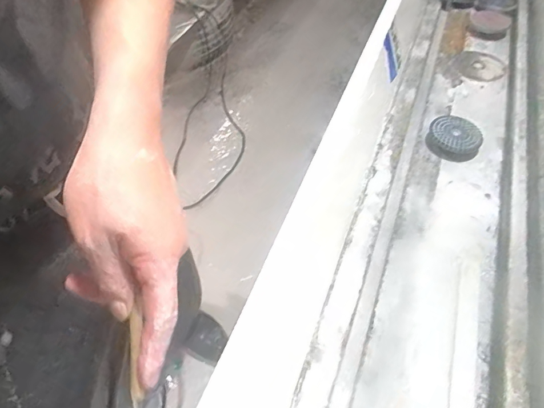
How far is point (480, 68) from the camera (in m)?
0.795
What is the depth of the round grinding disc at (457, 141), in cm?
64.9
